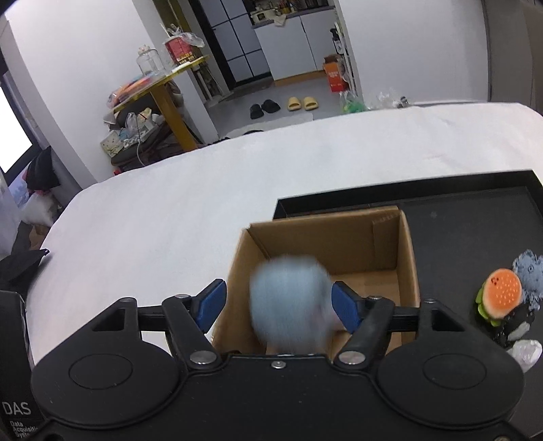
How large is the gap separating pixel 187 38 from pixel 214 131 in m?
1.033

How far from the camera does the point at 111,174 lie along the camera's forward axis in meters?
1.342

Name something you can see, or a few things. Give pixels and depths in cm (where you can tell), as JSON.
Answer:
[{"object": "black-and-white toy", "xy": [515, 325]}, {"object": "black tray", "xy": [475, 230], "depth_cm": 24.4}, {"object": "pale blue fluffy ball", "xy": [291, 305]}, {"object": "grey-blue fluffy toy", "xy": [529, 271]}, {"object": "open cardboard box", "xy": [405, 257]}, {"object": "burger plush", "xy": [499, 294]}]

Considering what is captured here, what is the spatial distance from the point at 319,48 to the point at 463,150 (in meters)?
2.259

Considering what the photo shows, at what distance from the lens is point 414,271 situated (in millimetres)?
156

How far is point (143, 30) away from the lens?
1.065m

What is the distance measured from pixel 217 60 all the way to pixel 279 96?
1.290m

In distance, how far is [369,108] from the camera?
1265 millimetres

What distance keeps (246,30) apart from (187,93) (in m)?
1.608

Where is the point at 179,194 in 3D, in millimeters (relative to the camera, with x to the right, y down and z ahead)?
(-223, -68, 555)

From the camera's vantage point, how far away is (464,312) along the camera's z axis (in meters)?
0.194

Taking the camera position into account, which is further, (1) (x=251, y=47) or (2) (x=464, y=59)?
(1) (x=251, y=47)

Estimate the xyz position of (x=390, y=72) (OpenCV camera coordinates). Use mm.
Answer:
(638, -847, 1127)

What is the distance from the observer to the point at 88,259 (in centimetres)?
52.5

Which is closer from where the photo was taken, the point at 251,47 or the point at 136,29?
the point at 136,29

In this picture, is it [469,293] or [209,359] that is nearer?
[209,359]

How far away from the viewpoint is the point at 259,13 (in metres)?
1.836

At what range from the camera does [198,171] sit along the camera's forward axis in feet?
1.987
